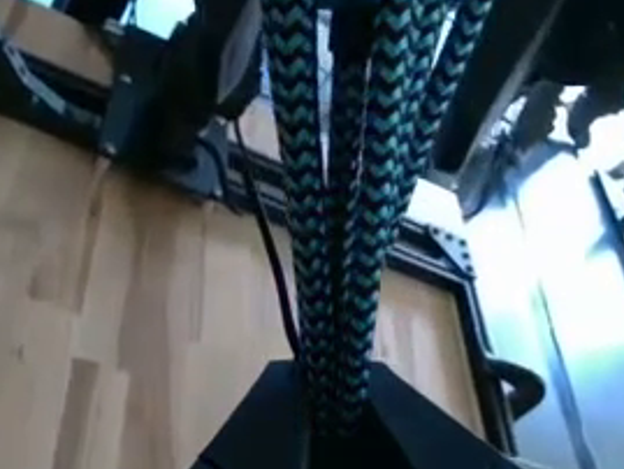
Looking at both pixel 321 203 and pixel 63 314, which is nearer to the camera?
pixel 321 203

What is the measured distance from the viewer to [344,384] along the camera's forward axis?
0.295 feet

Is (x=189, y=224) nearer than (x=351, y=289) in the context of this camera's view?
No

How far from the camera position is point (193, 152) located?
727 millimetres

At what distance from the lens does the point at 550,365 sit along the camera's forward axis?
8.275 feet

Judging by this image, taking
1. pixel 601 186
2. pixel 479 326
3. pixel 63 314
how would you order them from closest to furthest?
1. pixel 63 314
2. pixel 479 326
3. pixel 601 186

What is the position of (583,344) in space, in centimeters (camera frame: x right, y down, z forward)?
(96.4, 39.7, 272.8)

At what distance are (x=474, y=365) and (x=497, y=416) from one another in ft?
0.203

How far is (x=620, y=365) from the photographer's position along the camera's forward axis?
2.776m

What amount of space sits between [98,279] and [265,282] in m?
0.168

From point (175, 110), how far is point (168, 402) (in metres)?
0.275

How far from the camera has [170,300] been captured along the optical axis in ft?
2.052

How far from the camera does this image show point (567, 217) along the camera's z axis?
11.014 feet

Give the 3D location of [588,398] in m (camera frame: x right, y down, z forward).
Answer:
(0.911, 0.545, 2.527)

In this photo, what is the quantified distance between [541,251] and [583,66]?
2.960 metres

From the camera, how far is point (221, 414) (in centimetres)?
58.0

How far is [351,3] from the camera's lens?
3.09 inches

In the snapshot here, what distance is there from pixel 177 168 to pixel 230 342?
0.181 meters

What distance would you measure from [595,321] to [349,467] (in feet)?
9.846

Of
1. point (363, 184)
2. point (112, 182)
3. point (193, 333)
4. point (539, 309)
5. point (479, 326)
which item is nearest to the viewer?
point (363, 184)

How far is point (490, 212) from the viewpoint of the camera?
9.813ft

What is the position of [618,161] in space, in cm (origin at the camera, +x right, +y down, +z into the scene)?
(160.8, -38.1, 407.9)

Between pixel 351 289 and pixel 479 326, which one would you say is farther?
pixel 479 326
